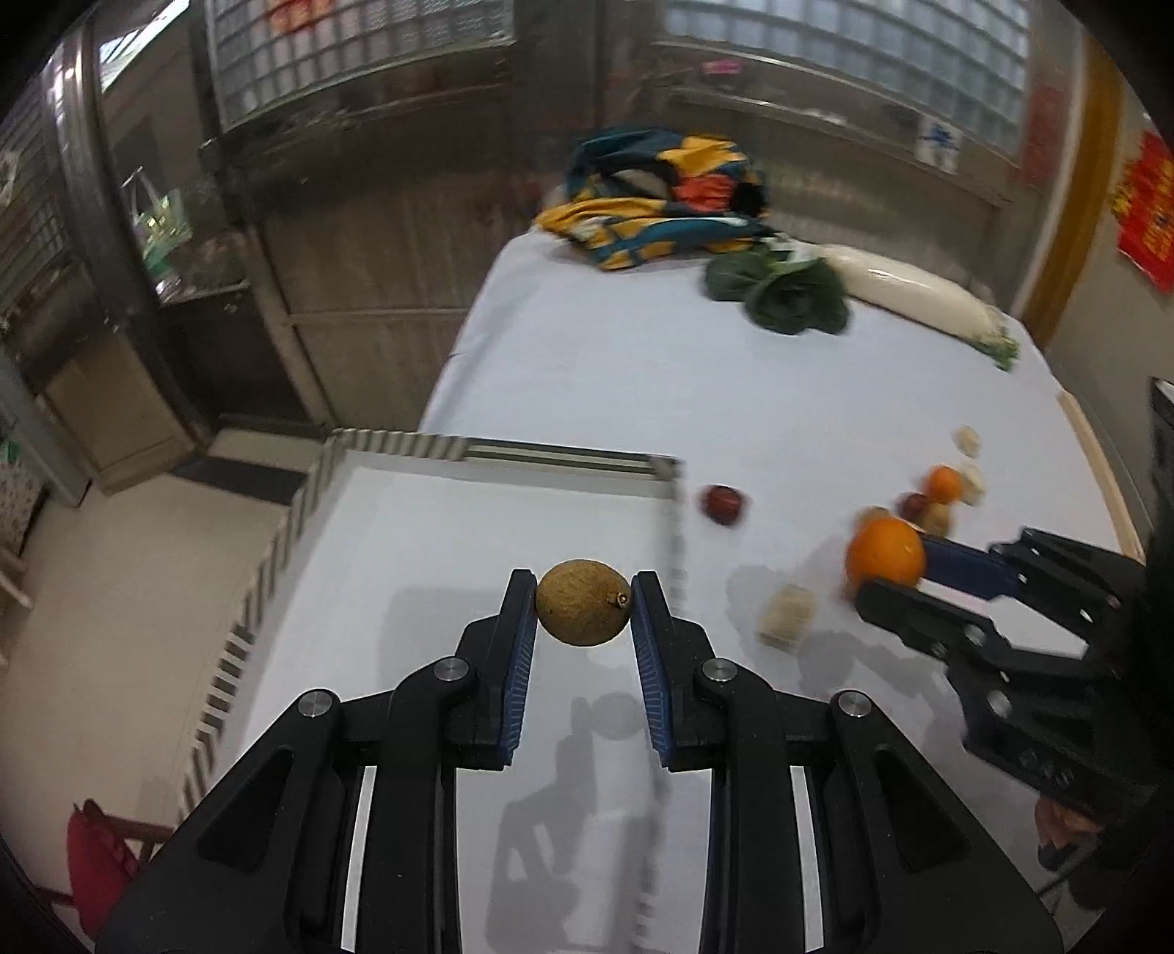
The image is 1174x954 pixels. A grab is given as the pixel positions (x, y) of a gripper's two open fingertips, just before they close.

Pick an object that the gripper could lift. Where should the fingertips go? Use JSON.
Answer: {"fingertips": [[721, 542], [722, 479]]}

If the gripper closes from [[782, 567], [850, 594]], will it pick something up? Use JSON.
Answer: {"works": false, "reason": "misses"}

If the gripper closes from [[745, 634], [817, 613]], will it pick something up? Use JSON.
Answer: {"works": true}

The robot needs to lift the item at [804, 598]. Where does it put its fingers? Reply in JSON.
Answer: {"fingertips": [[754, 592], [810, 651]]}

